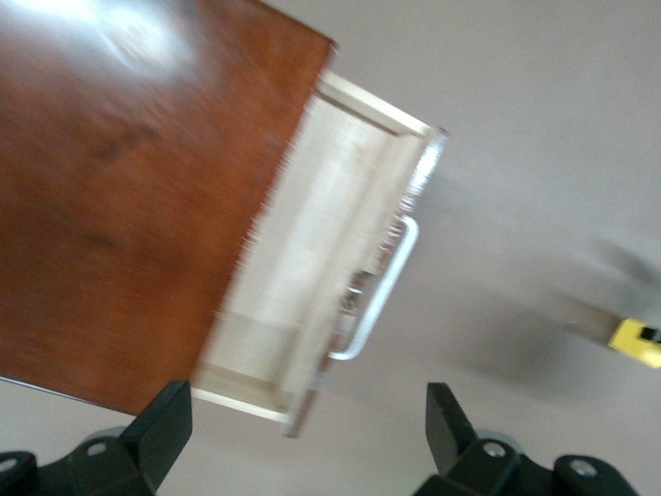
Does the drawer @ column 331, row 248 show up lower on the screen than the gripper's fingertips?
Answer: No
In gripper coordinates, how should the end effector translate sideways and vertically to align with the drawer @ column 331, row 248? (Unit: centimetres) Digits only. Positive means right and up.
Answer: (0.7, 4.3)
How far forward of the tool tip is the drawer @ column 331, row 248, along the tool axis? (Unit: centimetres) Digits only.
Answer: 26.9
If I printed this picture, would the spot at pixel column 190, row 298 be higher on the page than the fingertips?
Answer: Yes
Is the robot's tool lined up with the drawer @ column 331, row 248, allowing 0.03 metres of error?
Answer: No
